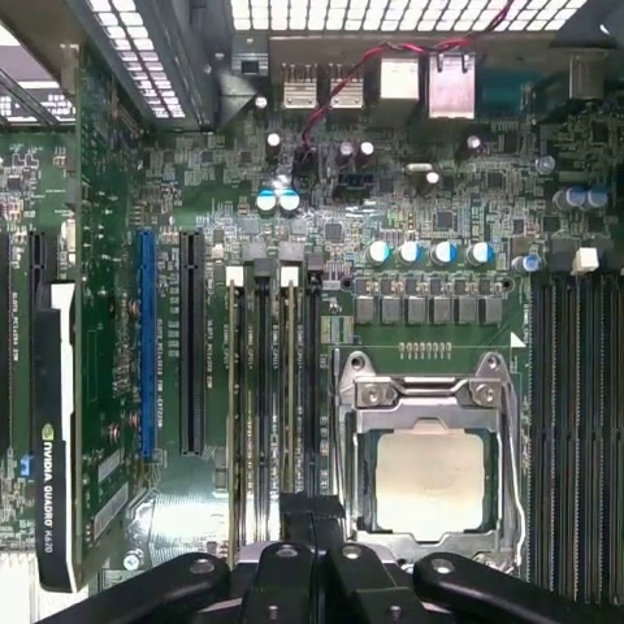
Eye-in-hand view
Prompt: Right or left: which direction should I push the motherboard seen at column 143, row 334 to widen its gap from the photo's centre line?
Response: Left

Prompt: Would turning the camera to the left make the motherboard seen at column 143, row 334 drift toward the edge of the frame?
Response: No

